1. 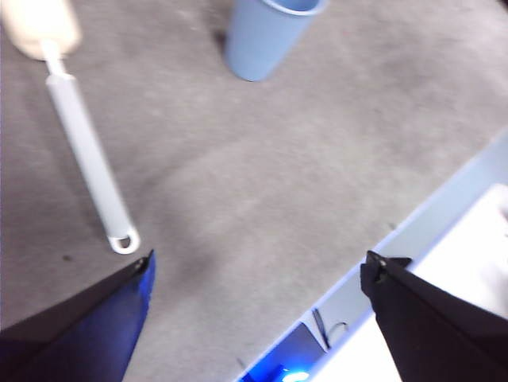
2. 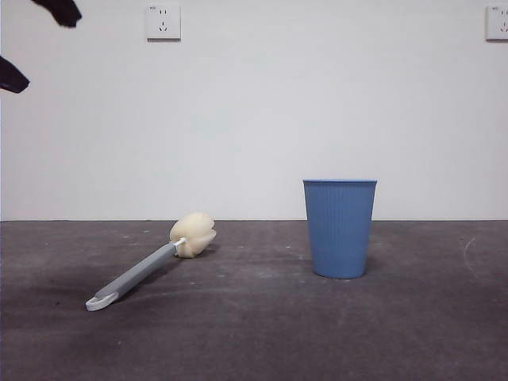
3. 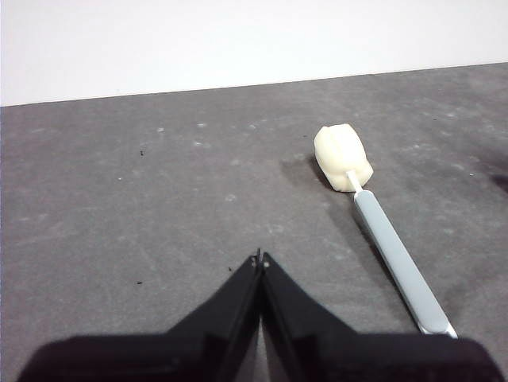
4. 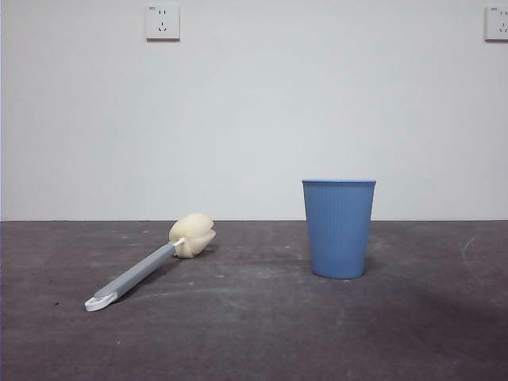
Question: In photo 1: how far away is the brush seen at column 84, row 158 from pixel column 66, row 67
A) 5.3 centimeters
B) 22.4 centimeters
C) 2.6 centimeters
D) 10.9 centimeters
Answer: D

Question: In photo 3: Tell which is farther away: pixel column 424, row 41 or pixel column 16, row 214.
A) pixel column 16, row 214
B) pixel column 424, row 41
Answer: B

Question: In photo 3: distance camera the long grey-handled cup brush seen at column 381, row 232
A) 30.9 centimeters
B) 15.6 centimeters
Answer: A

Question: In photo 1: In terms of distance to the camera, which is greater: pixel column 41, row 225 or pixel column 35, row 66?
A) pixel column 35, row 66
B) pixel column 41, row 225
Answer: A

